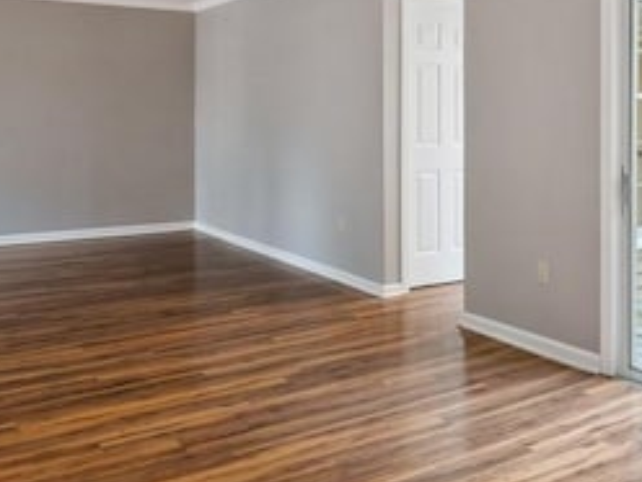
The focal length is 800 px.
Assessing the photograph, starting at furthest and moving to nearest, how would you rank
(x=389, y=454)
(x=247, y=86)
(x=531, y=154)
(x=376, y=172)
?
(x=247, y=86), (x=376, y=172), (x=531, y=154), (x=389, y=454)

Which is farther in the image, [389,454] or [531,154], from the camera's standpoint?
[531,154]

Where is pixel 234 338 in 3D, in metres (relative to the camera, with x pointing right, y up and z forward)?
(-0.45, -0.52, 4.75)

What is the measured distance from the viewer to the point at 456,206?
5.81 m

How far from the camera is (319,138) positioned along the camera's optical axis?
6.26m

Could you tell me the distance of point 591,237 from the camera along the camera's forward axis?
12.4 ft

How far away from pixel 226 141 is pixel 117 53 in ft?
4.92

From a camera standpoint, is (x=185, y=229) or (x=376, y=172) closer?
(x=376, y=172)

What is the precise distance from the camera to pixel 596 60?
3607 mm

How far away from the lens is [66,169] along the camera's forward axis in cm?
836

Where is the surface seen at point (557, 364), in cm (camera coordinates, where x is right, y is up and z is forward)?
(120, -61, 399)

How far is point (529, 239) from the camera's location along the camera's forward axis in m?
4.20

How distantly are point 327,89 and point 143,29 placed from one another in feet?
10.5

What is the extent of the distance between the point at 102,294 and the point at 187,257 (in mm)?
1342

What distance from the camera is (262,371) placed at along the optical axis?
412 centimetres

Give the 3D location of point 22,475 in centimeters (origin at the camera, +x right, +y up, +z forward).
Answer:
(-99, -78, 311)

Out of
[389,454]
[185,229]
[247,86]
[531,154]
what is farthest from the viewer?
[185,229]

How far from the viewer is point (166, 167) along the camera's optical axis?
8814 mm

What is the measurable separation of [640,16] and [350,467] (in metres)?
2.42

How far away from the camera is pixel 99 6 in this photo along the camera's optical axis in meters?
8.28

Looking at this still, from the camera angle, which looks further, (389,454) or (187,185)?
(187,185)

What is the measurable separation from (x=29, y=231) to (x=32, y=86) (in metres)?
1.39

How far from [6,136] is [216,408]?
5384mm
